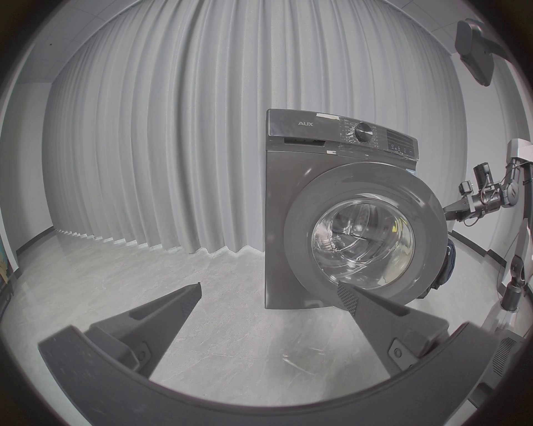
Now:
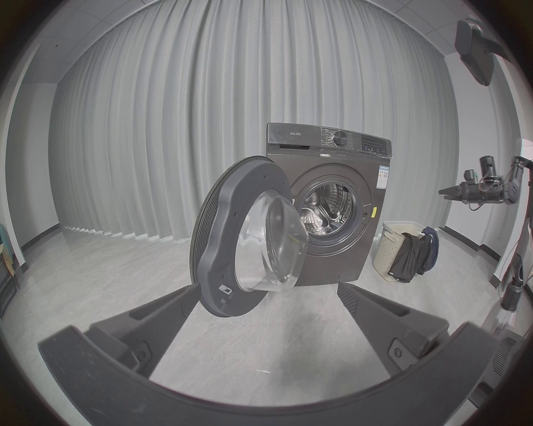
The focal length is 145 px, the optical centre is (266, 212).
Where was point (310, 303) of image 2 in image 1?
[317, 330]
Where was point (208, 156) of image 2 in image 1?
[198, 156]
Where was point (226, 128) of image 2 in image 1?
[219, 122]
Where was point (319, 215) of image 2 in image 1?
[331, 226]
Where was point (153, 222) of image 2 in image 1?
[141, 228]
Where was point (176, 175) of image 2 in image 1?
[165, 178]
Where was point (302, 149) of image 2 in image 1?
[314, 145]
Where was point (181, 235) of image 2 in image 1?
[171, 243]
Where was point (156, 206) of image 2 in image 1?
[144, 211]
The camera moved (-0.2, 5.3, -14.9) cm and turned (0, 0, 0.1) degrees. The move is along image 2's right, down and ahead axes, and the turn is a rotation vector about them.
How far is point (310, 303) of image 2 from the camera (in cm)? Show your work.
In image 1: (317, 330)
Lens distortion: too large to triangulate
Depth by eye: about 67.5 cm
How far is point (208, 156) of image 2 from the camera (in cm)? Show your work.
In image 1: (198, 156)
Lens distortion: too large to triangulate
Depth by eye: about 99.8 cm
